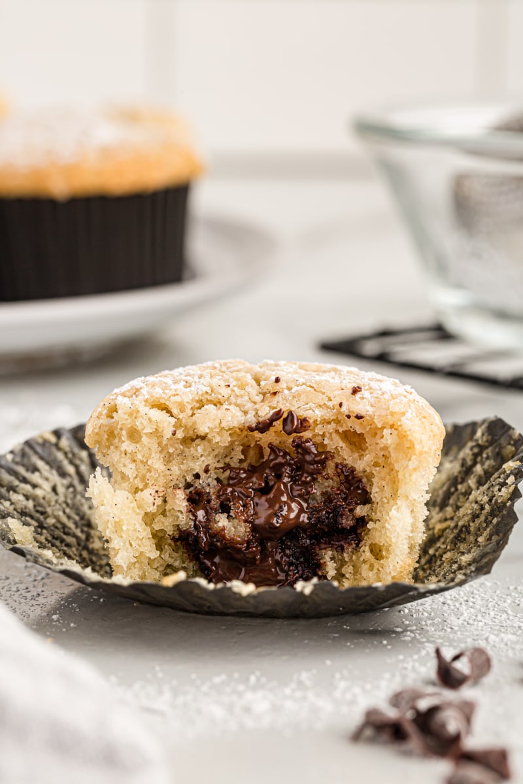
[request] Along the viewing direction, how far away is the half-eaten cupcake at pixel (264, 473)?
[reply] 31.3 cm
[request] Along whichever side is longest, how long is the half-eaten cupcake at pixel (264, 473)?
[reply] 6.6 cm
